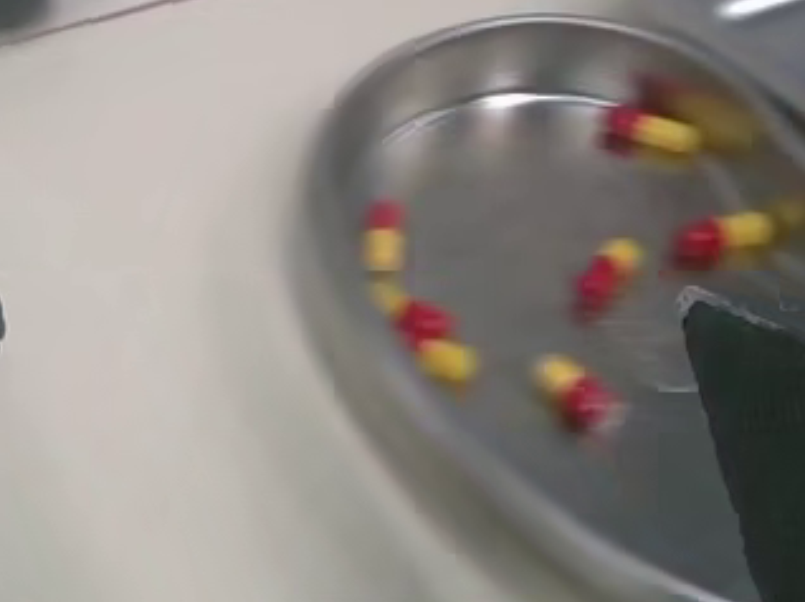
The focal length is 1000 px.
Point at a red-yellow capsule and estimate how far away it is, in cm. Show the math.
Location: (575, 395)
Edges: (539, 361), (606, 427)
Size in the image = √((606 - 539)² + (427 - 361)²) = 94 px
Real size ≈ 1.7 cm
Distance from the camera = focal length · real size / size in the image = 1000 · 1.7 / 94 = 18.1 cm
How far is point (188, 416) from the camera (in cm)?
19.3
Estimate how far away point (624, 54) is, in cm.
25.7
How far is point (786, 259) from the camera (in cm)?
21.7
